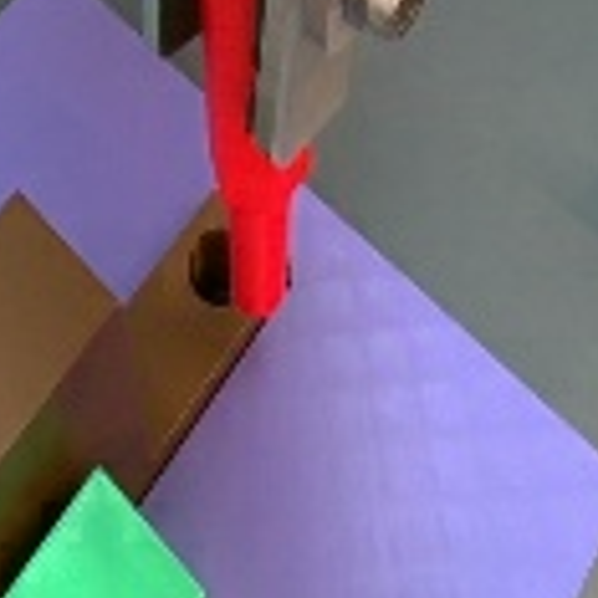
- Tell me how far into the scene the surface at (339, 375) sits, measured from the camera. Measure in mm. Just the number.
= 237
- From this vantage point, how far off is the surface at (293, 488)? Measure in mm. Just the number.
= 224
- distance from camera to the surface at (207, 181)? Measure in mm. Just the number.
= 256
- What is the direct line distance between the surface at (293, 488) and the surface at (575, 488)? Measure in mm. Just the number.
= 76
